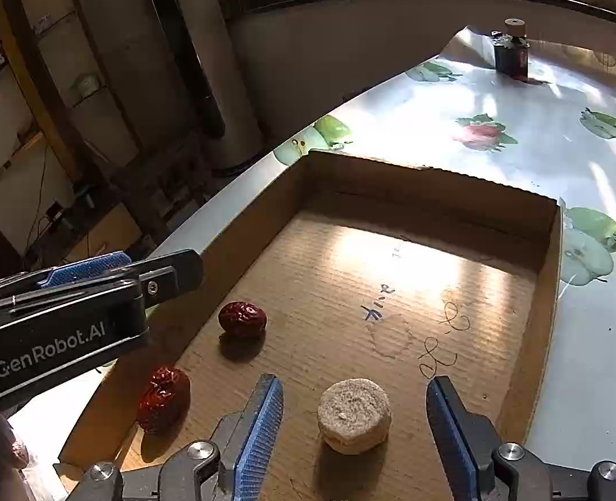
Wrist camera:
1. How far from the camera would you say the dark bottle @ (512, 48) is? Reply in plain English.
The photo places the dark bottle @ (512, 48) at a depth of 0.401 m.
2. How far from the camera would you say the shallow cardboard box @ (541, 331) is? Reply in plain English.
The photo places the shallow cardboard box @ (541, 331) at a depth of 0.137 m.
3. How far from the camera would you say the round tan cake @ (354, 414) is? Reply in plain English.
The photo places the round tan cake @ (354, 414) at a depth of 0.130 m.
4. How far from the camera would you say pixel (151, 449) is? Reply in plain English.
The photo places pixel (151, 449) at a depth of 0.170 m.
